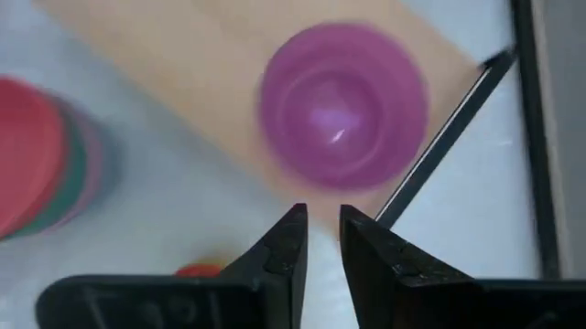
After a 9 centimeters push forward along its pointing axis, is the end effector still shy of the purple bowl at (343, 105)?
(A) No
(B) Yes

(B)

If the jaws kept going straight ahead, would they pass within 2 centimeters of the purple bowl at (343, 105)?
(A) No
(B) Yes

(A)

